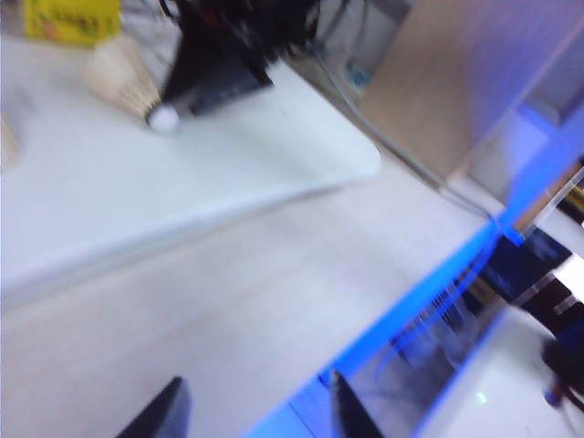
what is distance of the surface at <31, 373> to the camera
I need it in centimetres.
26.9 centimetres.

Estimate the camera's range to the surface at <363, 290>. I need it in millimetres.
Somewhere near 444 millimetres.

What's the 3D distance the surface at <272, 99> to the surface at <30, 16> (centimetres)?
Approximately 25.8 centimetres.

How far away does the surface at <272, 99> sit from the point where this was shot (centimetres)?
Depth: 52.1 centimetres.

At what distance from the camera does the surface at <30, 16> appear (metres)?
I'd estimate 0.383 metres.

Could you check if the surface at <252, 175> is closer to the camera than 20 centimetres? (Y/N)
N

